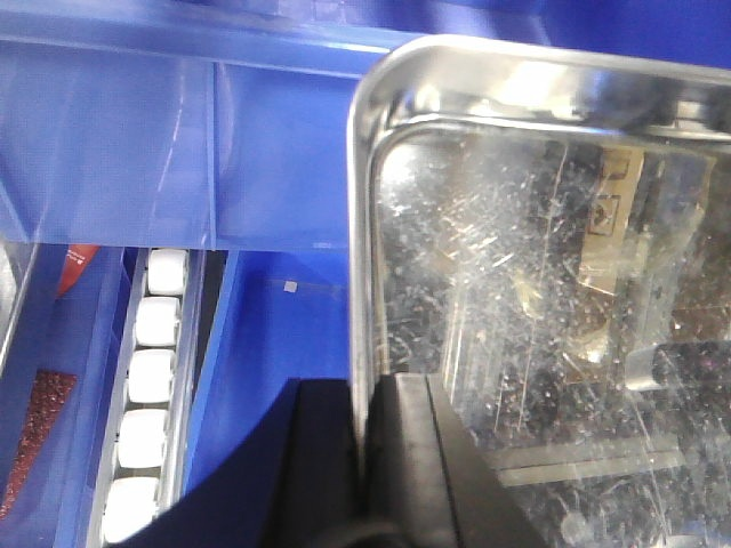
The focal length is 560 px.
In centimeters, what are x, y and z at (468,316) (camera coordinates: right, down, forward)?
(3.4, 1.9, 16.3)

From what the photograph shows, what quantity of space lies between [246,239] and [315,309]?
0.521 m

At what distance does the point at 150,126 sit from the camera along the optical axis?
27.3 cm

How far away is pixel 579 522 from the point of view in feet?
0.515

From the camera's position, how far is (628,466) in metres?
0.165

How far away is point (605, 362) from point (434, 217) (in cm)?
6.7

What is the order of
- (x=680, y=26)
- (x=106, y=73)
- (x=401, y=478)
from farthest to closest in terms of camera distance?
1. (x=680, y=26)
2. (x=106, y=73)
3. (x=401, y=478)

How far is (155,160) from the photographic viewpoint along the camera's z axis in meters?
0.298

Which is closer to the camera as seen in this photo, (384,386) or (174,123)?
(384,386)

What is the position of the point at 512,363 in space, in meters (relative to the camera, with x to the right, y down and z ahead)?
(0.046, 0.033, 0.164)

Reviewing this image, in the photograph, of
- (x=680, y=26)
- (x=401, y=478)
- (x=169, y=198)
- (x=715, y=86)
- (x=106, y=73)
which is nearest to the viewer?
(x=401, y=478)

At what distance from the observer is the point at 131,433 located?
1.253 ft

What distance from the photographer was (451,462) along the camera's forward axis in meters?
0.085

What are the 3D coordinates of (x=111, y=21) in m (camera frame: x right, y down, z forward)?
(-0.088, -0.084, 0.209)

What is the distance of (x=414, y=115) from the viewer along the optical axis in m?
0.179

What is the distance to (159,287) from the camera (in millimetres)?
524

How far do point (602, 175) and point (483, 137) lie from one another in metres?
0.042

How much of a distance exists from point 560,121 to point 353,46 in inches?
3.49

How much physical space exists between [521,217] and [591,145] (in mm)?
38

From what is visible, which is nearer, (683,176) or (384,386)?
(384,386)

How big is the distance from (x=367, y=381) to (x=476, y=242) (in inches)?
2.98

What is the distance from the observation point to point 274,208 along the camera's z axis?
1.125ft
